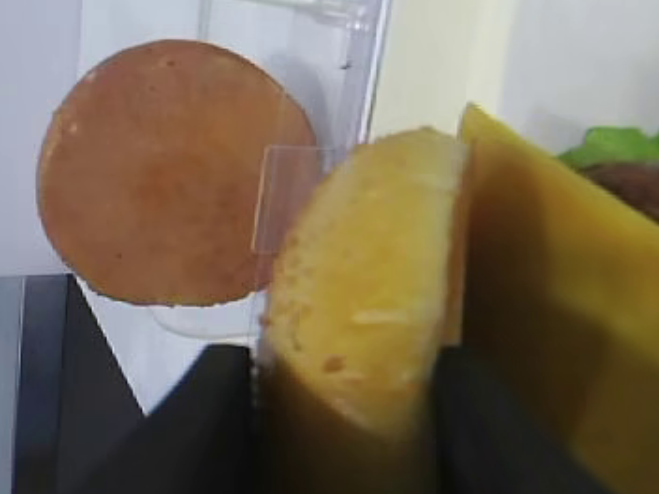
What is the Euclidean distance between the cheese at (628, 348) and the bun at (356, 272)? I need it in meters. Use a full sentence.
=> A string stretched from the cheese at (628, 348) to the bun at (356, 272) would measure 0.05 m.
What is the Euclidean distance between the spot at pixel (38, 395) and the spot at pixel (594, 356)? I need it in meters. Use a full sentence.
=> A string stretched from the spot at pixel (38, 395) to the spot at pixel (594, 356) would measure 0.78 m.
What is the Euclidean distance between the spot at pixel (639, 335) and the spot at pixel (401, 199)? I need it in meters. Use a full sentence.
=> A string stretched from the spot at pixel (639, 335) to the spot at pixel (401, 199) would measure 0.04 m.
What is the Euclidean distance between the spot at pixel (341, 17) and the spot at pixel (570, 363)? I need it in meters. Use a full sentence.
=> A string stretched from the spot at pixel (341, 17) to the spot at pixel (570, 363) would measure 0.21 m.
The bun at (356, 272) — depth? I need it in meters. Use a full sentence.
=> The camera sees the bun at (356, 272) at a depth of 0.11 m.
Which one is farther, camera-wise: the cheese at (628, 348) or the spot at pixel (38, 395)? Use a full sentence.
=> Of the cheese at (628, 348) and the spot at pixel (38, 395), the one with the larger depth is the spot at pixel (38, 395).
